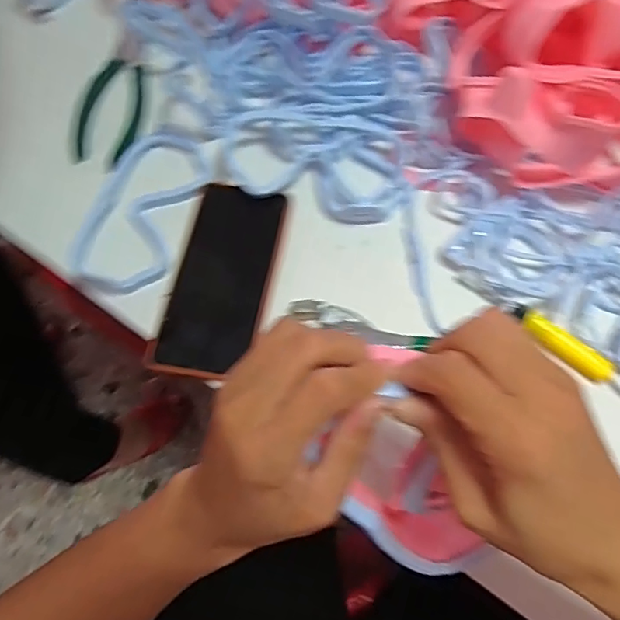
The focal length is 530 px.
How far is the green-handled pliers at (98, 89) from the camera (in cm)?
48.3
